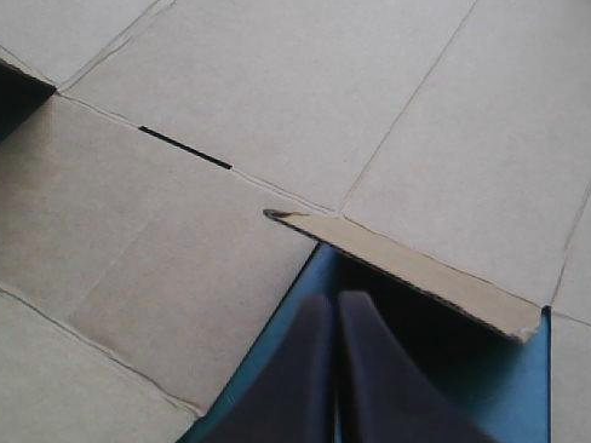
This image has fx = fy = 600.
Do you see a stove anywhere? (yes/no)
no
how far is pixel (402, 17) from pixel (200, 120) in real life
Around 5.5 inches, point to point.
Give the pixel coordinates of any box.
(368, 65)
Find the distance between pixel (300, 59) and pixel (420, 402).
Approximately 11.4 inches.
